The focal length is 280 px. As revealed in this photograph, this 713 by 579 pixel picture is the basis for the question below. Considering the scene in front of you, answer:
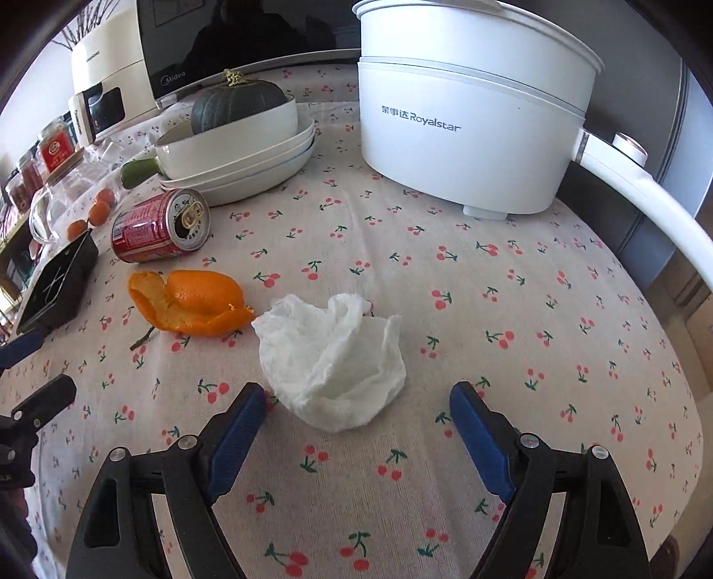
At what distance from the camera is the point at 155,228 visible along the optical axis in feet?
0.47

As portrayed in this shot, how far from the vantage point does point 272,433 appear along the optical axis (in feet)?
0.35

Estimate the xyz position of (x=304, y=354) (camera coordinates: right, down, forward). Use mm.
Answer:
(-19, 15, 94)

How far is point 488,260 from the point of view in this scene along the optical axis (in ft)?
0.56

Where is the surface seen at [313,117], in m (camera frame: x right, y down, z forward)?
(-0.066, -0.285, 0.325)

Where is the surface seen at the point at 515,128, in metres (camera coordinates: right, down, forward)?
(0.106, -0.125, 0.132)

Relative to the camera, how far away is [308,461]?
0.10 m

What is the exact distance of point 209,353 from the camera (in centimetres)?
13.0

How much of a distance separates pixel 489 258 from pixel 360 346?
0.12 m

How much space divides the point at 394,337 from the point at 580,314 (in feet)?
0.46

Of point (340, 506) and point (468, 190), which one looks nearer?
point (340, 506)

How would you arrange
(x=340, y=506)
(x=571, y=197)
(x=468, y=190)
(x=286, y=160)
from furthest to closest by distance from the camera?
(x=571, y=197) > (x=286, y=160) > (x=468, y=190) > (x=340, y=506)

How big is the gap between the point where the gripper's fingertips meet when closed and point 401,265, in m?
0.08

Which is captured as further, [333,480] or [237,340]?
[237,340]

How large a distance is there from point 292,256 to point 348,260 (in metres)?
0.04

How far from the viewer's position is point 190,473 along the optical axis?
0.182 feet

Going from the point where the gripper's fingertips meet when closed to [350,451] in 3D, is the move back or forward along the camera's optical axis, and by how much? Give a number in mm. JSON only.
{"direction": "back", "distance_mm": 26}

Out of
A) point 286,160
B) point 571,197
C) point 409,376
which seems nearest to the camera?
point 409,376

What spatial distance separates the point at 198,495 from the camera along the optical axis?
4.9 centimetres

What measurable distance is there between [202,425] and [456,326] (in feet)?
0.45

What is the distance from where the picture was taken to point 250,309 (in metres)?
0.13

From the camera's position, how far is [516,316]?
0.14 meters

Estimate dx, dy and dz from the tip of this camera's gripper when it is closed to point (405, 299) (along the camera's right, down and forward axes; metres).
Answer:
(0.025, -0.044, 0.022)

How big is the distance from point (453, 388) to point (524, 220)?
0.606ft

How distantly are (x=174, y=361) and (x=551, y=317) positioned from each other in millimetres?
226

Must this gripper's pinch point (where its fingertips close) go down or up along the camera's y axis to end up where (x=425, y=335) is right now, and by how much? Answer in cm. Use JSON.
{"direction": "up", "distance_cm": 2.5}

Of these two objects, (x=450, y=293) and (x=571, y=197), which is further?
(x=571, y=197)
